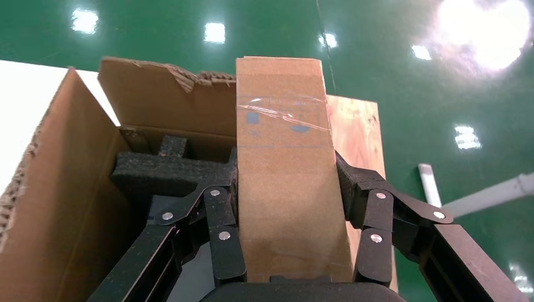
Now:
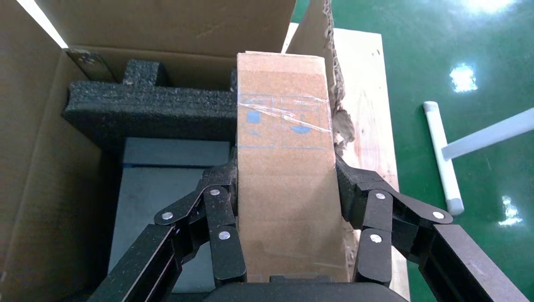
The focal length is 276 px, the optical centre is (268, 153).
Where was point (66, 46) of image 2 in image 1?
[119, 124]
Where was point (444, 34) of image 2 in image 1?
[436, 103]
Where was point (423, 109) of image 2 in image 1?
[418, 171]
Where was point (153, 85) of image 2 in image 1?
[181, 157]
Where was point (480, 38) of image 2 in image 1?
[469, 108]
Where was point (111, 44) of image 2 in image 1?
[152, 125]
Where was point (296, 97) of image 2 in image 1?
moved
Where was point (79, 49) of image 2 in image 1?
[128, 127]
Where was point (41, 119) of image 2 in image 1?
[96, 181]
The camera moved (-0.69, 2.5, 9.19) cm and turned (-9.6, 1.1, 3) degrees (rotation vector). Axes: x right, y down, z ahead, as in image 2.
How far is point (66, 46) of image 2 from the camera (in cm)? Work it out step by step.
Same point in image 1: (119, 124)
Lens distortion: small
With the camera's turn undone = (119, 124) rotated by (9.6, -1.1, -3) degrees = (105, 84)
Shift in x = 105 - 66 = 39 px
Pixels from centre = 105 - 268 = -163 px
Depth = (focal length × move right - pixels from centre × move ahead) / shift = (276 × (-0.69) - (-163) × 9.19) / 39 = (-190.44 - (-1497.97)) / 39 = 1307.53 / 39 = 33.5 cm
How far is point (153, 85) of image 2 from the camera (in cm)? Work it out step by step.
Same point in image 1: (181, 157)
Lens distortion: small
With the camera's turn undone = (181, 157) rotated by (9.6, -1.1, -3) degrees = (173, 115)
Shift in y = 115 - 85 = 30 px
Pixels from centre = 115 - 153 = -38 px
Depth = (focal length × move down - pixels from centre × move ahead) / shift = (276 × 2.5 - (-38) × 9.19) / 30 = (690 - (-349.22)) / 30 = 1039.22 / 30 = 34.6 cm
